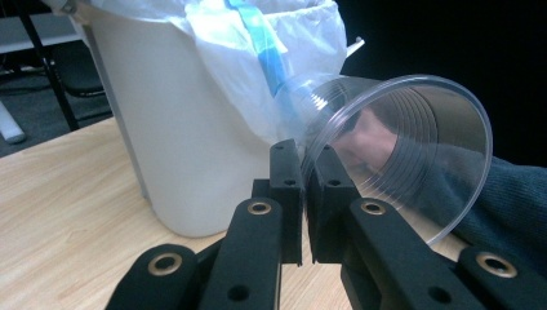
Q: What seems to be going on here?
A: A clear plastic cup is being held by a person's hand right at the gripper's jaws, next to a lined bin, perhaps to be thrown away.
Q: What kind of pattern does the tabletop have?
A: Light wood grain
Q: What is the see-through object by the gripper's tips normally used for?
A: Holding drinks
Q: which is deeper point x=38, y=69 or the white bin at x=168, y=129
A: point x=38, y=69
